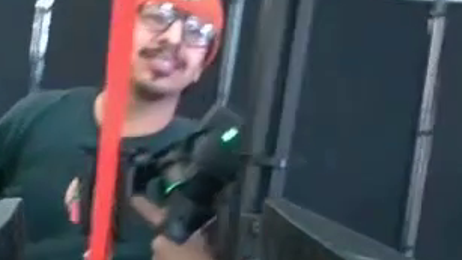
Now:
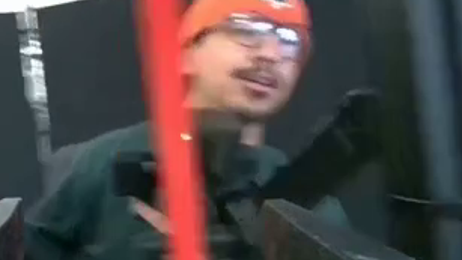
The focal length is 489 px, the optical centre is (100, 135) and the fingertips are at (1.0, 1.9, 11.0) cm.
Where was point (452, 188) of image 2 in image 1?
[260, 147]
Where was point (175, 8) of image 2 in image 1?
out of view
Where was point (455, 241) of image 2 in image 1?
[254, 178]
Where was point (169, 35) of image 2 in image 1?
[126, 18]
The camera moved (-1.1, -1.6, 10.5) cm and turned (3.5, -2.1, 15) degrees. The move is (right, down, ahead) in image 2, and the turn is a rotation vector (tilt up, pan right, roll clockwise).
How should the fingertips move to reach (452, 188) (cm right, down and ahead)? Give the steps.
In image 1: (260, 147)
Lens distortion: small
Corrected for the turn = (260, 147) rotated by (-3.5, 2.1, -15) degrees = (282, 132)
Disparity in x = 282 - 452 = -170 px
Pixels from centre = 282 - 100 = 182 px
Depth = (focal length * move right - pixels from centre * move ahead) / disparity = (489 * (-1.1) - 182 * 10.5) / (-170) = (-537.9 - 1911) / (-170) = -2448.9 / (-170) = 14.4 cm
Right of the camera = (x - centre x) * depth / focal length = (452 - 100) * 14.4 / 489 = 10.4 cm
Down from the camera = (y - centre y) * depth / focal length = (188 - 135) * 14.4 / 489 = 1.6 cm
Offset = (right, down, depth) - fingertips = (10.4, 1.6, 14.4) - (1.0, 1.9, 11.0) = (9.4, -0.3, 3.4) cm
Would the fingertips close on that exact spot? no
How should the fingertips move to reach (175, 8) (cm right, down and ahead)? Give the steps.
In image 1: out of view, so can't triangulate
Depth ≈ 13.5 cm
Right of the camera = (x - centre x) * depth / focal length = (175 - 100) * 13.5 / 489 = 2.1 cm
Down from the camera = (y - centre y) * depth / focal length = (8 - 135) * 13.5 / 489 = -3.5 cm
Offset = (right, down, depth) - fingertips = (2.1, -3.5, 13.5) - (1.0, 1.9, 11.0) = (1.1, -5.4, 2.5) cm
Would the fingertips close on that exact spot? no
